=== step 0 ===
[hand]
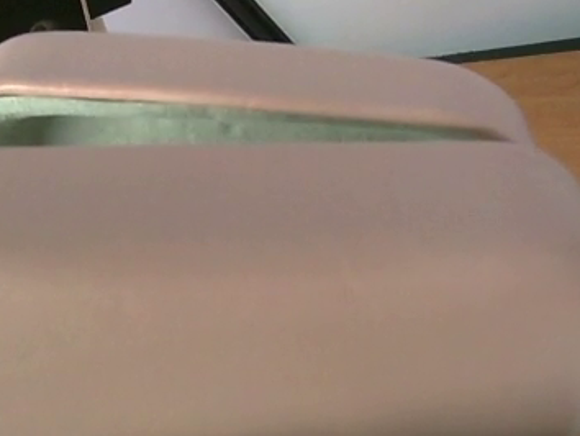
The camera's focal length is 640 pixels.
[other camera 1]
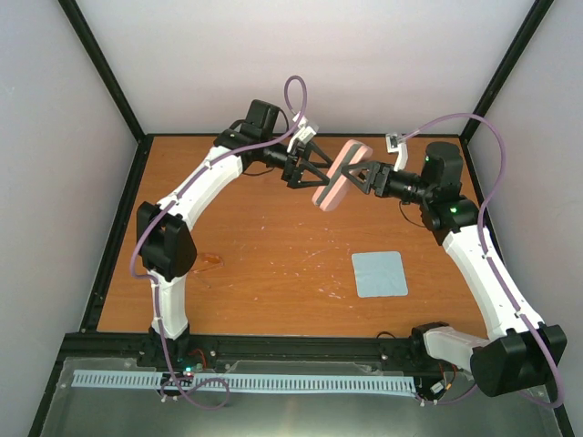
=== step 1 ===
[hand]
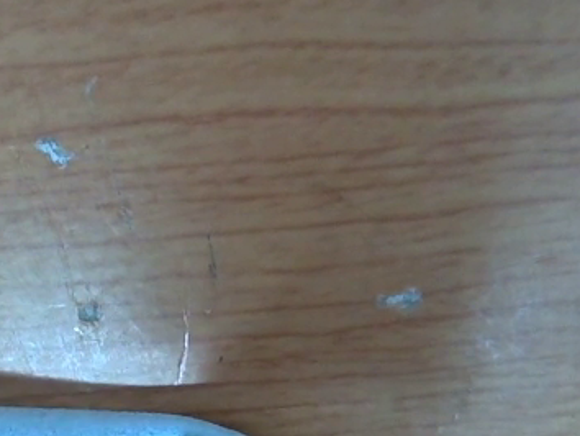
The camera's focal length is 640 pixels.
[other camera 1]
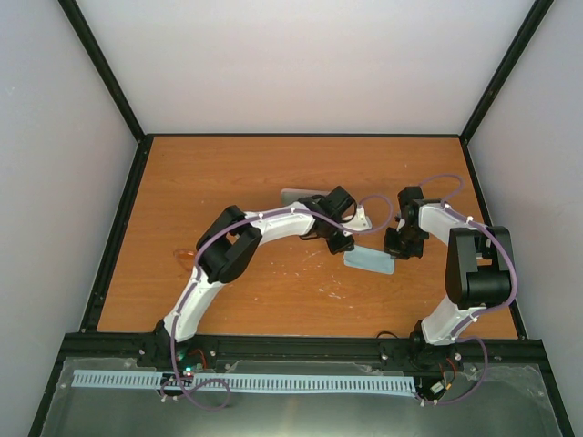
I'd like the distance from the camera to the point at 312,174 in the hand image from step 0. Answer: Around 53 millimetres.
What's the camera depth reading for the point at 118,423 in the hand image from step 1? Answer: The camera is 91 millimetres from the point at 118,423 in the hand image from step 1.
